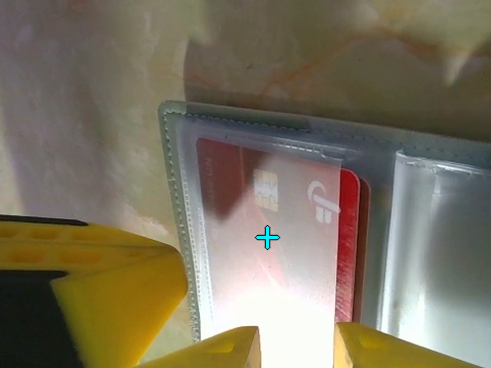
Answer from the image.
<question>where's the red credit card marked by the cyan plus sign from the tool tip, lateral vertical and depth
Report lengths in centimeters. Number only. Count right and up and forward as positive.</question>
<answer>(-0.8, +1.0, +3.1)</answer>
